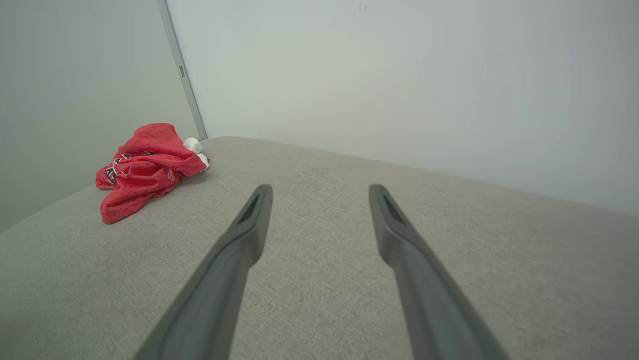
Operator: please estimate depth for the garment @ (144, 169)
In centimeters, please. Round it. Leave out the unit.
Robot: 35
Operator: Distance to pixel (196, 33) exceeds distance to pixel (170, 217) by how much? In centimeters, please. Round it. Leave out the unit.
Robot: 47
Operator: Estimate the distance between the camera and pixel (445, 236). In centimeters, please. Round it. Leave out the unit.
Robot: 24
